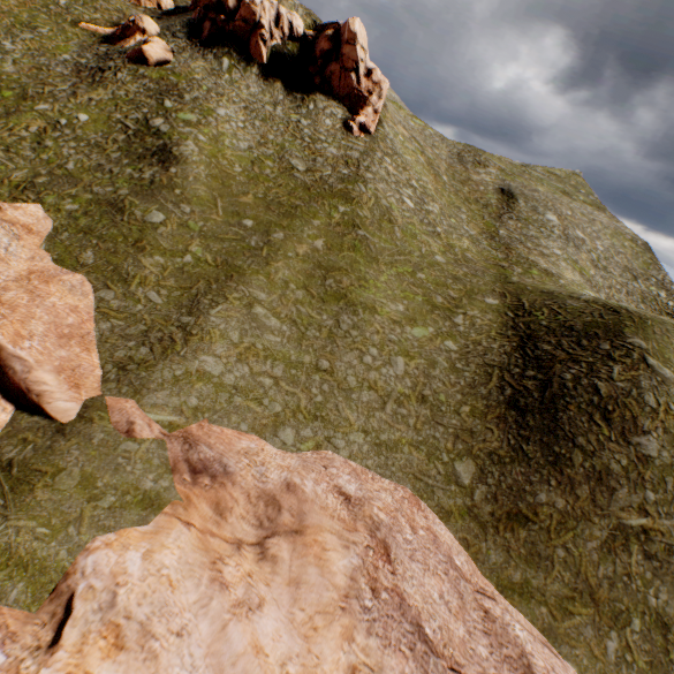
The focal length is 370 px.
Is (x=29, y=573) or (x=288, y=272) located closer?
(x=29, y=573)

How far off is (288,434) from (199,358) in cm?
642

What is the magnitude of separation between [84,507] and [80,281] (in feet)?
44.9

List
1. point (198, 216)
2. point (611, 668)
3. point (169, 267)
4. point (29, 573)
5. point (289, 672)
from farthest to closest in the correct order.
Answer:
point (198, 216) > point (169, 267) > point (611, 668) > point (29, 573) > point (289, 672)

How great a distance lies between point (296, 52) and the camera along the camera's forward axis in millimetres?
44633

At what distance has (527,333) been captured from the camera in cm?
2669

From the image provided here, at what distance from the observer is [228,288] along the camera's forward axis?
2450cm

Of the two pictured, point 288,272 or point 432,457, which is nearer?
point 432,457

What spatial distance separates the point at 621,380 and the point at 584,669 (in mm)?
15382

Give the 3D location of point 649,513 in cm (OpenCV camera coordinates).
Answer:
(1699, 959, 1934)

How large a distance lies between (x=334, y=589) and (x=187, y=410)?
10.5 metres

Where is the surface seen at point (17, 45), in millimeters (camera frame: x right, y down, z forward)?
(-31343, -28663, 37843)

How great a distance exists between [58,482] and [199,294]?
40.9ft

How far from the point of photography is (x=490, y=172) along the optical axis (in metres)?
58.1

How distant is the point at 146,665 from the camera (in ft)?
37.9

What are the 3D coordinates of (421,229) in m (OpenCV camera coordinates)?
(8.48, -10.68, 36.83)

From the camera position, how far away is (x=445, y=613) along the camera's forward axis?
583 inches

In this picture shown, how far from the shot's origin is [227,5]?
136 feet

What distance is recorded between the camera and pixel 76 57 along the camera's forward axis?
39195 mm

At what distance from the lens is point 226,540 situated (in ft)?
50.5

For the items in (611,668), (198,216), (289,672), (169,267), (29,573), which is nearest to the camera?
(289,672)

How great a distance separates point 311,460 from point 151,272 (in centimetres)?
1601
